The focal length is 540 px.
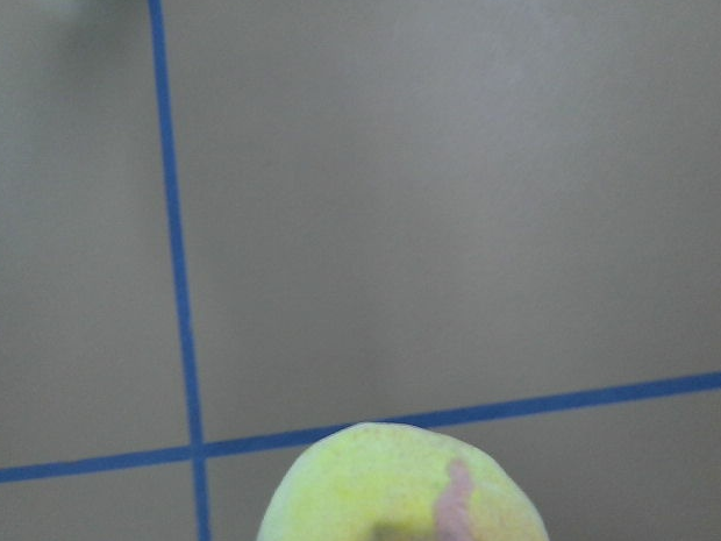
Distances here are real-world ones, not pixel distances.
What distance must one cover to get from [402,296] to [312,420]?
0.337 feet

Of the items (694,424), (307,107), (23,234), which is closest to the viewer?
(694,424)

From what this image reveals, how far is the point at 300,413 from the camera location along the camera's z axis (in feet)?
1.179

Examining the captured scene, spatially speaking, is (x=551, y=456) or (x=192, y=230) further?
(x=192, y=230)

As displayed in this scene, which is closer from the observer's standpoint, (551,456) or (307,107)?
(551,456)

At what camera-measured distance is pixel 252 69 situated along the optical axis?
1.277 ft

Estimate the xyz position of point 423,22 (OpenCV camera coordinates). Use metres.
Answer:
(0.044, -0.172, 0.372)

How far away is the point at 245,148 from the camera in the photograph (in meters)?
0.384

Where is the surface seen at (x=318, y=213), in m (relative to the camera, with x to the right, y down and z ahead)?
(-0.029, -0.039, 0.371)

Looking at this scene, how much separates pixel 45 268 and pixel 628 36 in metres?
0.440

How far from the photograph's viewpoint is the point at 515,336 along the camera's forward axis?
13.51 inches

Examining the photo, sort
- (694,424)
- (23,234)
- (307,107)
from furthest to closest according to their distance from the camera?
(23,234) > (307,107) > (694,424)

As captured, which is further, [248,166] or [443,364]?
[248,166]

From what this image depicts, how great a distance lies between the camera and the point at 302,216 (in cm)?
37.3

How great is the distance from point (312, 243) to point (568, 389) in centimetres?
19.0

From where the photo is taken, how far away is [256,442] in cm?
36.2

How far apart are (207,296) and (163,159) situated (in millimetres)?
107

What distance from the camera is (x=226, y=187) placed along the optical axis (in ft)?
1.259

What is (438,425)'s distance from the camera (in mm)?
344

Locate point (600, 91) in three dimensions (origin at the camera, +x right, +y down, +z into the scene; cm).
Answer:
(15.6, -11.6, 34.9)

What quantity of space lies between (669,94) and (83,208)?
41.3 centimetres

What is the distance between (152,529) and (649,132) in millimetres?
422

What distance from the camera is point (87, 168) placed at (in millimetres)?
403
